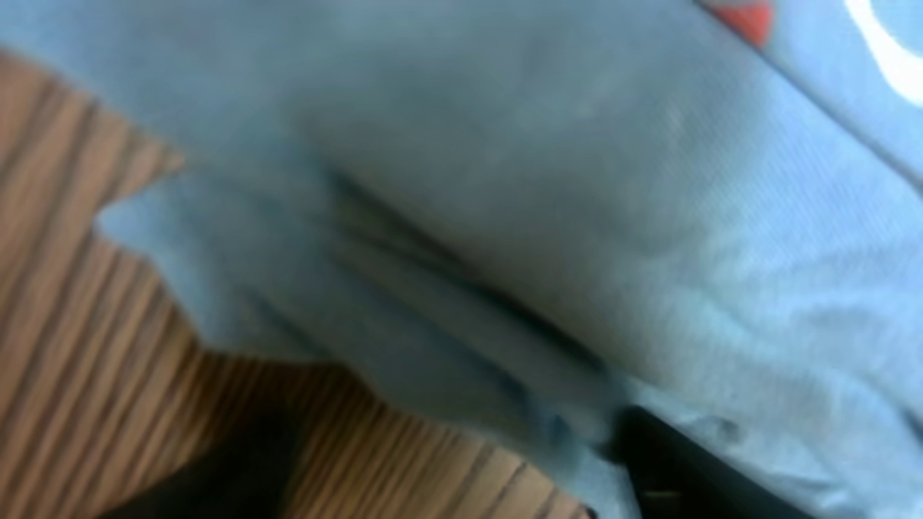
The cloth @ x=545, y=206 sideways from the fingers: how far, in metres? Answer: 0.017 m to the right
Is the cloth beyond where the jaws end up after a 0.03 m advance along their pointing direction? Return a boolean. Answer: False
